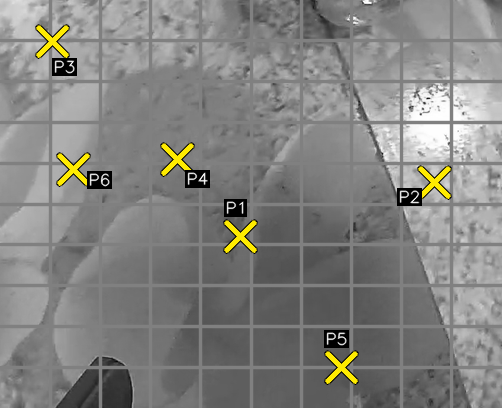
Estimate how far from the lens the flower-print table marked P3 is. roughly 20.1 cm
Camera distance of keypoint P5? roughly 20.2 cm
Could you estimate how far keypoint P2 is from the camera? roughly 22.6 cm
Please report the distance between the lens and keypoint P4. roughly 20.4 cm
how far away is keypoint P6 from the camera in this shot roughly 19.5 cm
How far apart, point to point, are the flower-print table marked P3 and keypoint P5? roughly 20.5 cm
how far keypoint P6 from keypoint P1 roughly 8.0 cm
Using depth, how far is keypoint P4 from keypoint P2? roughly 12.8 cm
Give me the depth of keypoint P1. roughly 20.3 cm
